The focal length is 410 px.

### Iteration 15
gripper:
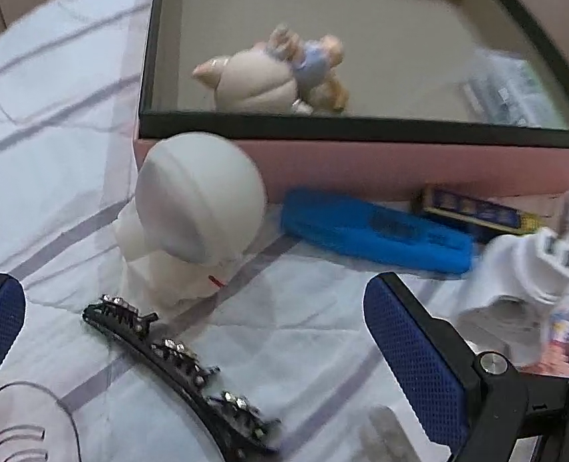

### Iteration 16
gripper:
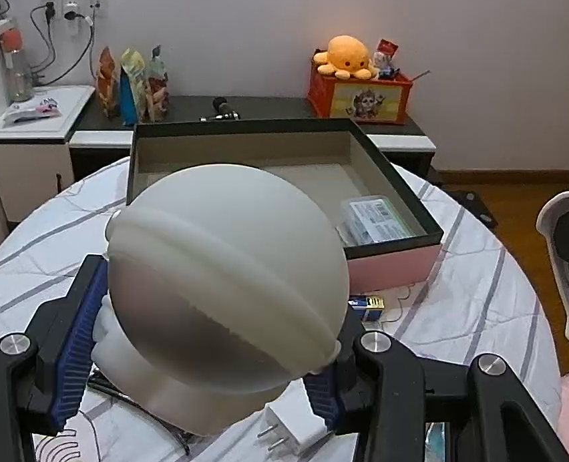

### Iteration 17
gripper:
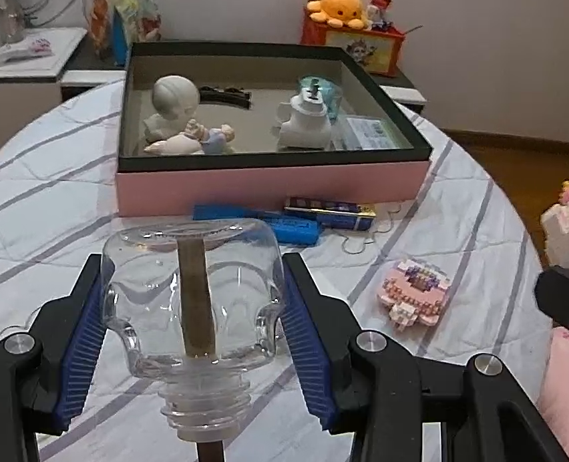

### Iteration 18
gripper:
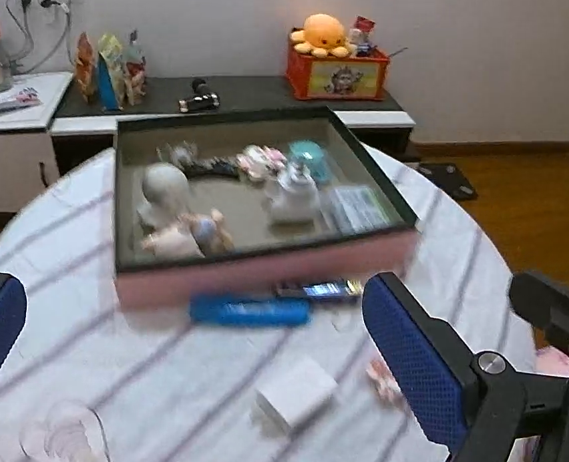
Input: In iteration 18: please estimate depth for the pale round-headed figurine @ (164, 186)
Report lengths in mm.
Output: Approximately 365 millimeters
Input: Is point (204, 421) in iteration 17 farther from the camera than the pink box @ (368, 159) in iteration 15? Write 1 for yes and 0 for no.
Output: 0
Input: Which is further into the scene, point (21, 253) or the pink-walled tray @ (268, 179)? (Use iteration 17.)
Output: The pink-walled tray @ (268, 179)
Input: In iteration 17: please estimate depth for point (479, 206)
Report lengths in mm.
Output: Approximately 401 millimeters
